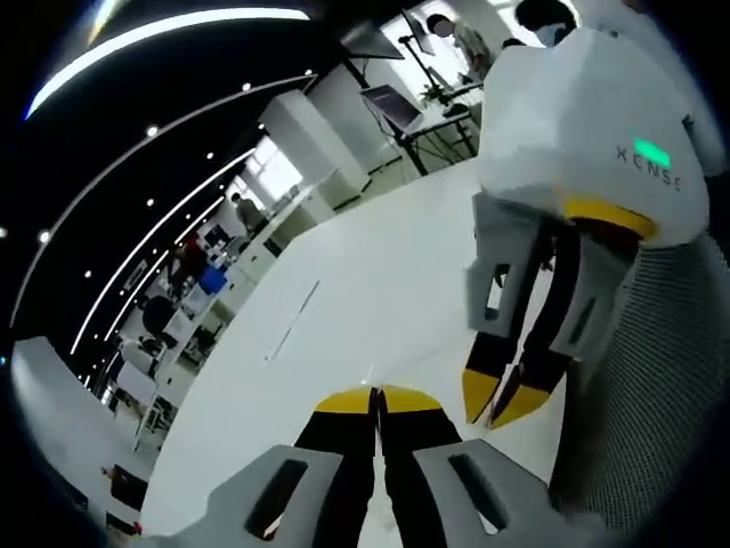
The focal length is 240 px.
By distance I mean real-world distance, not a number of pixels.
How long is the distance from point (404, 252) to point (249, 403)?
50.0 centimetres

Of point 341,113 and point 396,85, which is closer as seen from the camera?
point 396,85

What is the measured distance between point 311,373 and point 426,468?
407 mm

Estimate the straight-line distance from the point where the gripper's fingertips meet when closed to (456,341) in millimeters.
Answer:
203

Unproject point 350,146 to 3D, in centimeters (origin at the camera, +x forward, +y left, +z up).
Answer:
(481.1, 46.8, 285.2)

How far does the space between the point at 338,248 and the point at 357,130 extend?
4.756 m

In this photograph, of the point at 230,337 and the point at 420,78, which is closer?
the point at 230,337

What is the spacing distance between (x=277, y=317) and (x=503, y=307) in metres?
0.690

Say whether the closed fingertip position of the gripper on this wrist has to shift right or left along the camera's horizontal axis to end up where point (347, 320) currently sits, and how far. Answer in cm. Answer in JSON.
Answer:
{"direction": "left", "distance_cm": 4.6}

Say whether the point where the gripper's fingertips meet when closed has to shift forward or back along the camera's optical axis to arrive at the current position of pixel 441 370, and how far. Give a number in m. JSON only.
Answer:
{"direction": "forward", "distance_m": 0.149}

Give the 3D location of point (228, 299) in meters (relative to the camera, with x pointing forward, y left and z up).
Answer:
(2.188, 1.482, -0.246)

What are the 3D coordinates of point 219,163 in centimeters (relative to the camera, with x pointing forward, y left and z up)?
(458.8, 371.5, 272.9)

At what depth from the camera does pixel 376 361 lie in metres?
0.348

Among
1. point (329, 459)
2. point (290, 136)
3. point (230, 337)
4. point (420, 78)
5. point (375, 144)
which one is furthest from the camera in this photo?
point (375, 144)

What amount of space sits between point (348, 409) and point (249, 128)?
6023 mm

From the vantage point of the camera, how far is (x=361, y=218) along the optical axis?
2.831 ft

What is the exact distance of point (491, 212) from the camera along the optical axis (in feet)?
0.299

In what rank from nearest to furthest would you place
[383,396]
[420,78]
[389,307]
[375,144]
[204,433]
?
[383,396]
[389,307]
[204,433]
[420,78]
[375,144]

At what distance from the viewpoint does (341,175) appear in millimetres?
4302

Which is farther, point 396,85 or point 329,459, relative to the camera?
point 396,85

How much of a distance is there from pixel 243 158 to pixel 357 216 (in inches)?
236.07

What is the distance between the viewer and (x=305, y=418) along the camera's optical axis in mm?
338

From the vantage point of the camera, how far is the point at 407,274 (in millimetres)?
459

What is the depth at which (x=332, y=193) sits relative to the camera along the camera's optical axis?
14.887ft

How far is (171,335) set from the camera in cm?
167.3

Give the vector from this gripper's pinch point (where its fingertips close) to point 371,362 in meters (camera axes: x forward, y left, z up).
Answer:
(0.229, -0.002, -0.081)

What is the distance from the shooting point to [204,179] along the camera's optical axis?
4.543 metres
